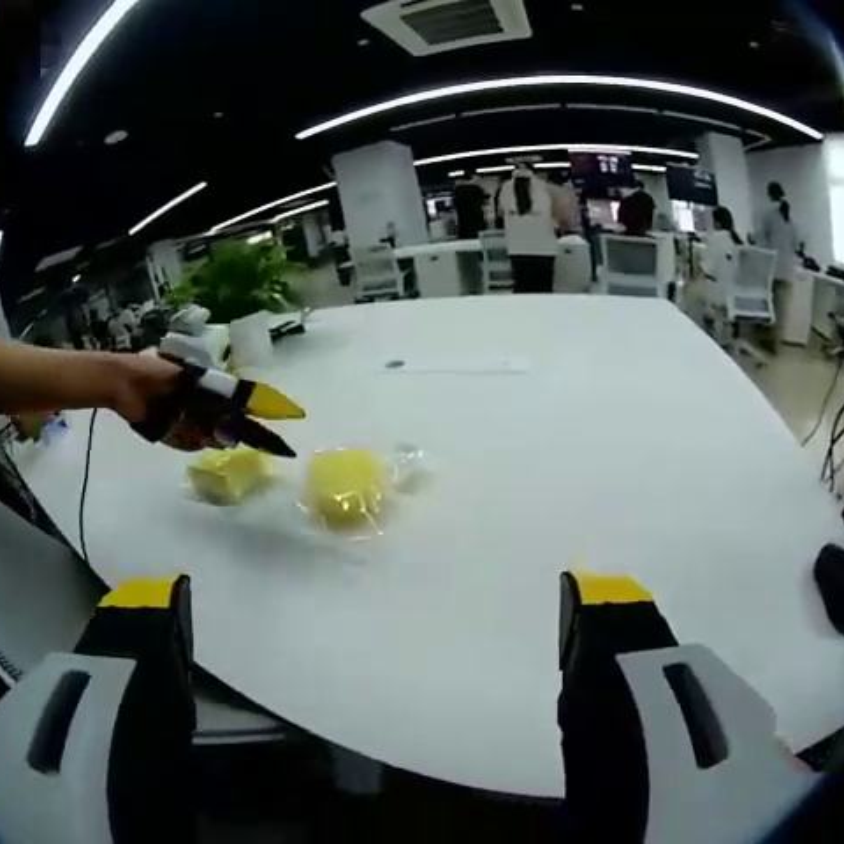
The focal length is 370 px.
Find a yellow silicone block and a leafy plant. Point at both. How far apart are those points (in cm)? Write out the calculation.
Yellow silicone block: pixel (345, 475), depth ≈ 36.6 cm
Leafy plant: pixel (240, 282), depth ≈ 82.7 cm
Gap across the image ≈ 48.7 cm
Depth gap = 82.7 − 36.6 = 46.1 cm
Total distance = √(gap across the image² + depth gap²) = √(48.7² + 46.1²) = 67.1 cm
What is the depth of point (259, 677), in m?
0.220
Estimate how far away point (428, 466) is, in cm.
41.7
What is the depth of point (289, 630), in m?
0.258
